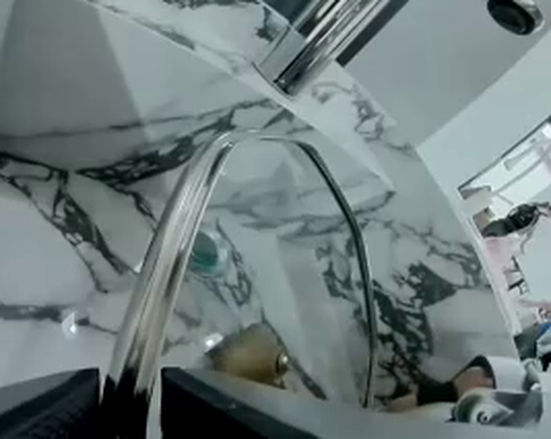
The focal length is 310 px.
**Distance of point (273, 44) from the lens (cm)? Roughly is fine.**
The depth is 25 centimetres.

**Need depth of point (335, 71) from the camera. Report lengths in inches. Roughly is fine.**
About 13 inches.

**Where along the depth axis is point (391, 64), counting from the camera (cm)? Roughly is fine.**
I'd estimate 58 centimetres.

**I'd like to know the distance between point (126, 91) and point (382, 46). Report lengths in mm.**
They're about 585 millimetres apart.

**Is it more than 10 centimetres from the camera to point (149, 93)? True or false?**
true

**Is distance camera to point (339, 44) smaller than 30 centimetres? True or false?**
true

